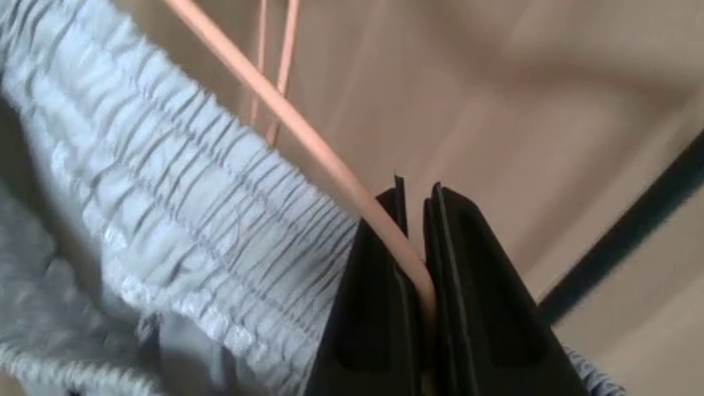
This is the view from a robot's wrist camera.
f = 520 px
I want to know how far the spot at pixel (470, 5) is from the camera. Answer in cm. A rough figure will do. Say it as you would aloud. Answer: forty-four centimetres
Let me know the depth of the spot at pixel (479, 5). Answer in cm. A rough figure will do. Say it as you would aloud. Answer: forty-four centimetres
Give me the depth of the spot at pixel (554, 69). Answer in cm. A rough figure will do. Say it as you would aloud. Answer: forty-four centimetres
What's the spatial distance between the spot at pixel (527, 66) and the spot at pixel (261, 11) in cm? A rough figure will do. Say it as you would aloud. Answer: twenty-four centimetres
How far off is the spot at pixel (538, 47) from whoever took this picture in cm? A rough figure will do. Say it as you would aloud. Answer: forty-four centimetres
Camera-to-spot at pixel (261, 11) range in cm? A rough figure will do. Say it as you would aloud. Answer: forty-seven centimetres
